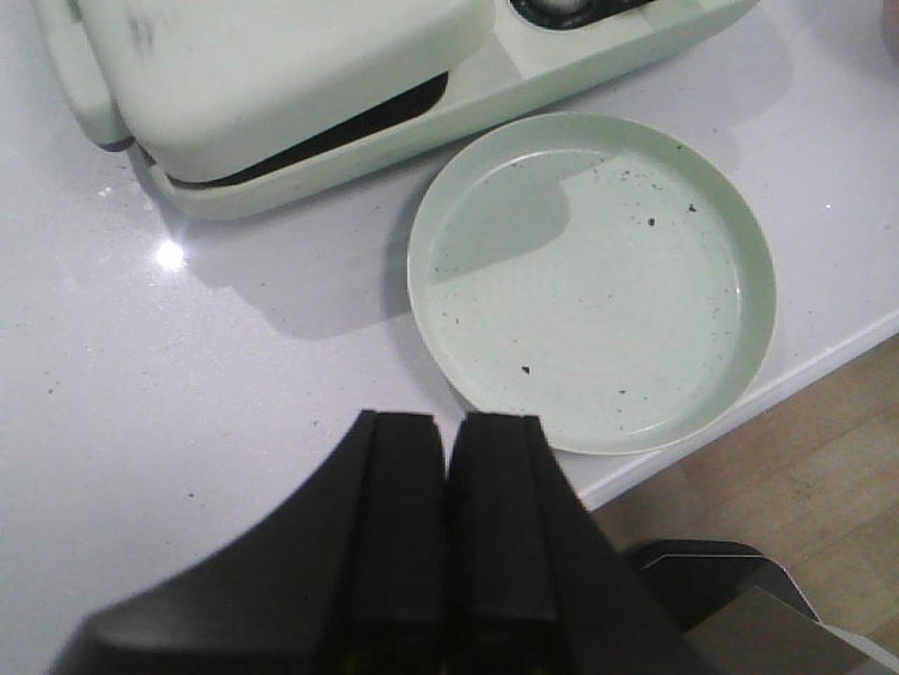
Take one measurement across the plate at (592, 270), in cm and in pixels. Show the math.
Real size ≈ 18.7 cm
Edge pixels: (424, 197), (759, 365)
Size in the image = √((759 − 424)² + (365 − 197)²) = 375 px
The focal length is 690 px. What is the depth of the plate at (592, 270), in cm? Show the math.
Depth = focal length × real size / size in the image = 690 × 18.7 / 375 = 34.4 cm
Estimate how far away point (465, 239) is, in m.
0.373
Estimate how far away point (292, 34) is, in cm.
27.9
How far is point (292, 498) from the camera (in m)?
0.085
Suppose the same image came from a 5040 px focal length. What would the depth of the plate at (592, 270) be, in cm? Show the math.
Depth = focal length × real size / size in the image = 5040 × 18.7 / 375 = 251.3 cm
